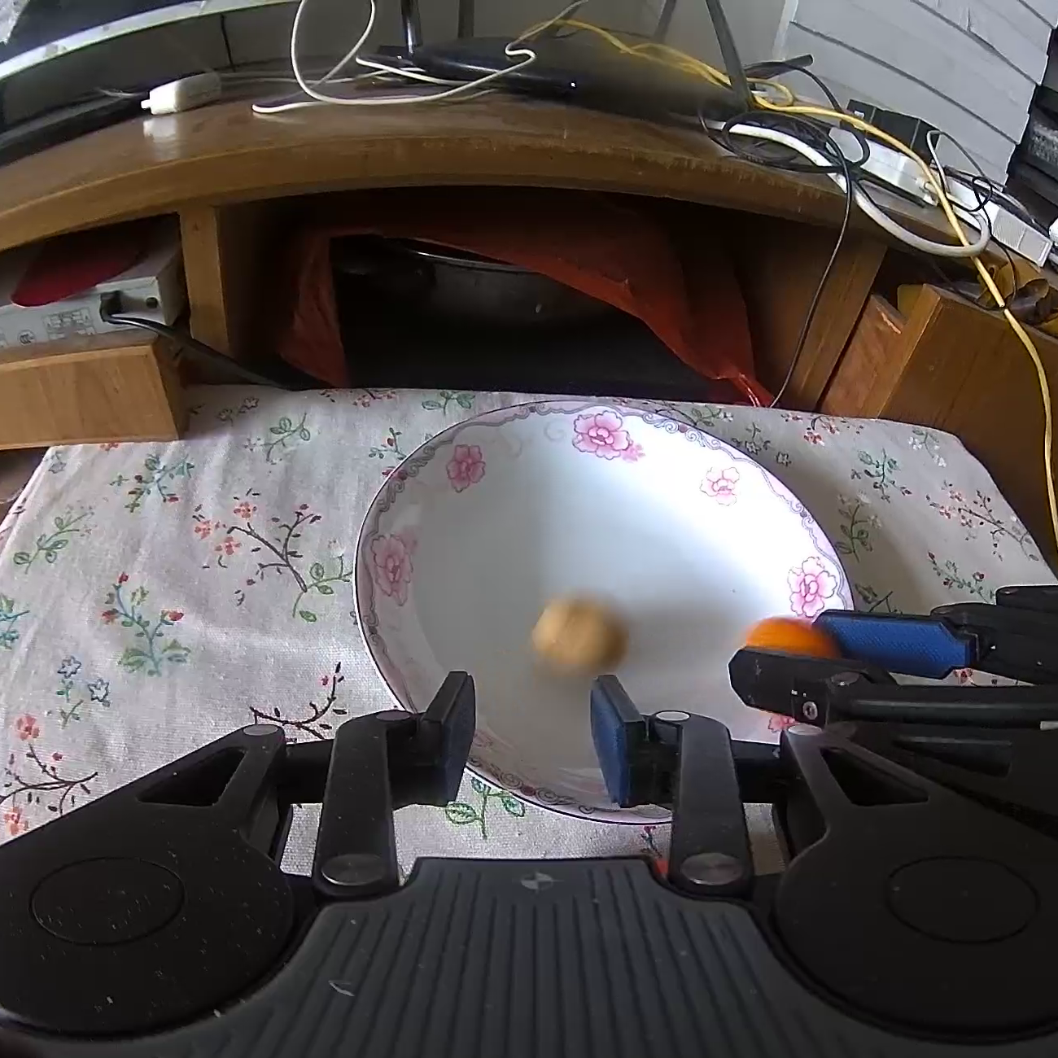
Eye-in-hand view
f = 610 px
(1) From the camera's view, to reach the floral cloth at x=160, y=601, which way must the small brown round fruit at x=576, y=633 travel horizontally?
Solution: left
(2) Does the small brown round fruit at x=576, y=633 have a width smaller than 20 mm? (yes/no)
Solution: no
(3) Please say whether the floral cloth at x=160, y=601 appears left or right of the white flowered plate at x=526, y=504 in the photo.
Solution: left
